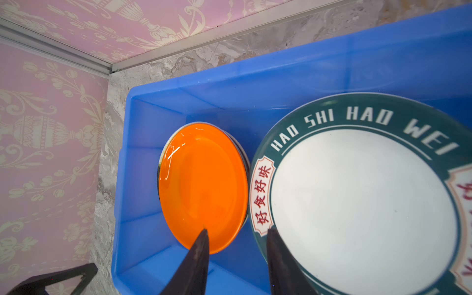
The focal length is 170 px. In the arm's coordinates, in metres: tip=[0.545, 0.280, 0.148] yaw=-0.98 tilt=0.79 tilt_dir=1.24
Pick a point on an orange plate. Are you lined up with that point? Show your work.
Orange plate: pixel (202, 170)
Going straight down, the gripper lands at: (284, 204)
Offset right in the picture ~ -0.107 m
Offset up in the picture ~ 0.036 m
Picture right, in the arm's axes = (cos(yaw), sin(yaw)) = (cos(-0.98), sin(-0.98)) = (0.557, -0.830)
Picture up, in the arm's axes = (-sin(yaw), cos(yaw)) = (0.830, 0.557)
Move = offset right * picture right + offset up * picture up = -0.107 * (0.557, -0.830) + 0.036 * (0.830, 0.557) = (-0.030, 0.109) m
Goal = tip + move = (0.545, 0.280) + (-0.030, 0.109) = (0.515, 0.389) m
Length of the move = sqrt((-0.030)**2 + 0.109**2) = 0.113 m
Lined up (within 0.02 m)? 0.113 >= 0.02, so no
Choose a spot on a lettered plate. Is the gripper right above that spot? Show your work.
Lettered plate: pixel (361, 178)
Going straight down, the gripper lands at: (284, 204)
Offset right in the picture ~ 0.070 m
Offset up in the picture ~ 0.028 m
Picture right, in the arm's axes = (cos(yaw), sin(yaw)) = (cos(-0.98), sin(-0.98)) = (0.557, -0.830)
Picture up, in the arm's axes = (-sin(yaw), cos(yaw)) = (0.830, 0.557)
Move = offset right * picture right + offset up * picture up = 0.070 * (0.557, -0.830) + 0.028 * (0.830, 0.557) = (0.062, -0.043) m
Goal = tip + move = (0.545, 0.280) + (0.062, -0.043) = (0.607, 0.237) m
Length of the move = sqrt(0.062**2 + (-0.043)**2) = 0.075 m
Lined up (within 0.02 m)? 0.075 >= 0.02, so no
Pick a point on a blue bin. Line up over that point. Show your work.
Blue bin: pixel (408, 58)
Going straight down, the gripper lands at: (284, 204)
Offset right in the picture ~ 0.092 m
Offset up in the picture ~ 0.094 m
Picture right, in the arm's axes = (cos(yaw), sin(yaw)) = (cos(-0.98), sin(-0.98)) = (0.557, -0.830)
Picture up, in the arm's axes = (-sin(yaw), cos(yaw)) = (0.830, 0.557)
Move = offset right * picture right + offset up * picture up = 0.092 * (0.557, -0.830) + 0.094 * (0.830, 0.557) = (0.129, -0.024) m
Goal = tip + move = (0.545, 0.280) + (0.129, -0.024) = (0.674, 0.256) m
Length of the move = sqrt(0.129**2 + (-0.024)**2) = 0.131 m
Lined up before the move (within 0.02 m)? 0.131 >= 0.02, so no
